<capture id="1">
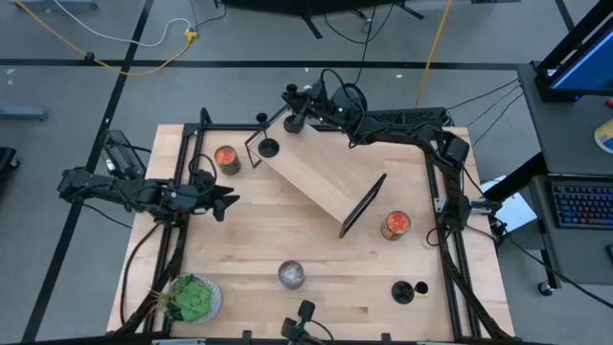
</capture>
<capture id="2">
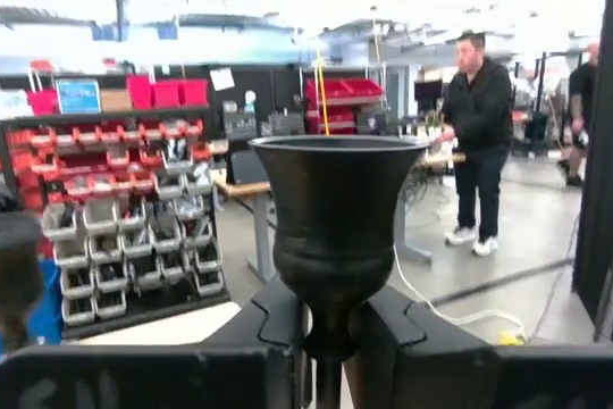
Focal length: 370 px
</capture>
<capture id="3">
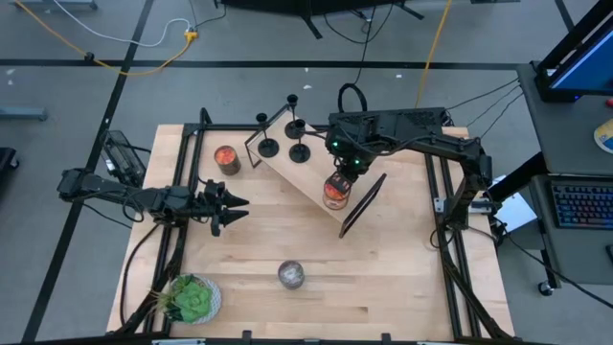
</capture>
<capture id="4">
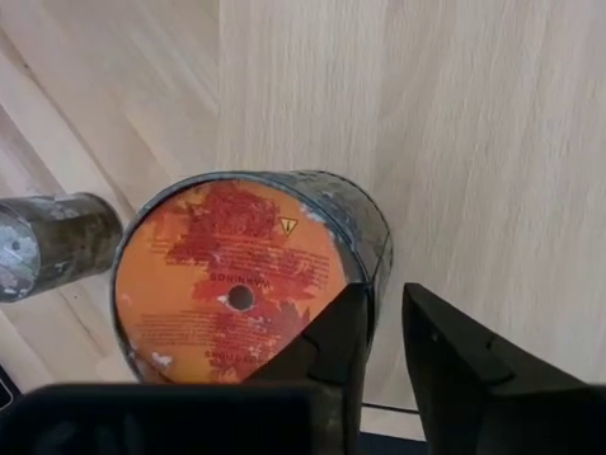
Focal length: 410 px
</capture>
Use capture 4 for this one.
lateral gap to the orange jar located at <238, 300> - left by 4 cm
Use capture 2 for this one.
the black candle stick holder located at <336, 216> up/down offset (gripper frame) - up by 3 cm
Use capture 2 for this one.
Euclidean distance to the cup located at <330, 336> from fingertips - 3 cm
